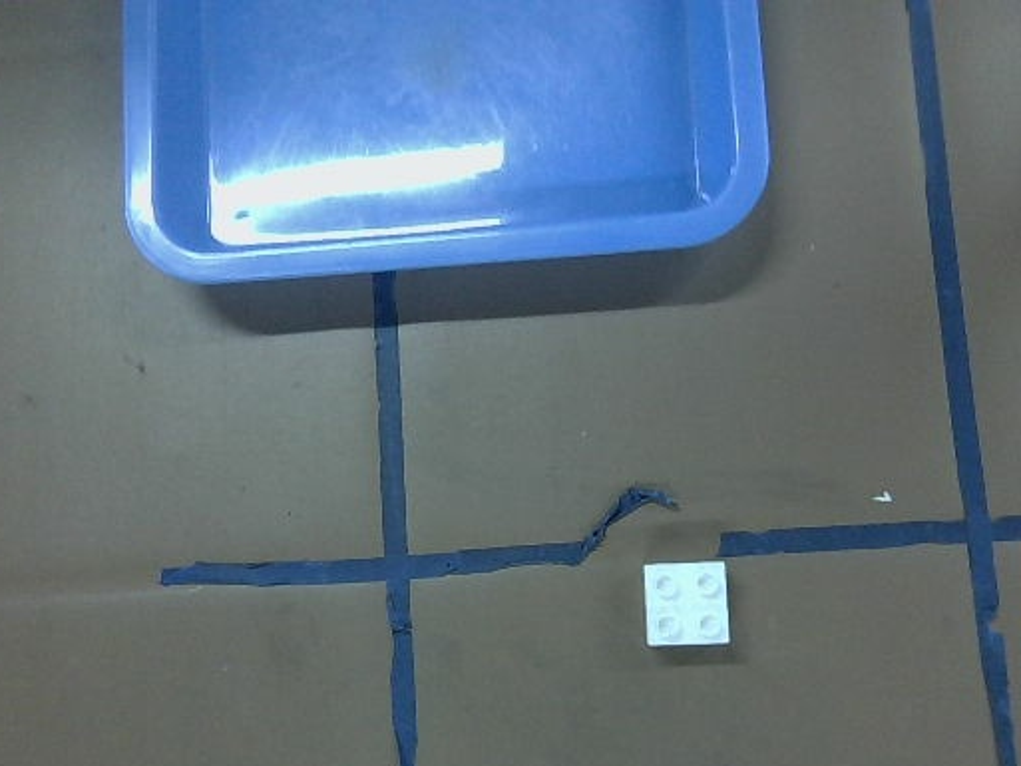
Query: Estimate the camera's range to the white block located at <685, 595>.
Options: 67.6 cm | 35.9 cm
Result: 35.9 cm
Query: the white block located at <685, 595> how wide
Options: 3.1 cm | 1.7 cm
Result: 3.1 cm
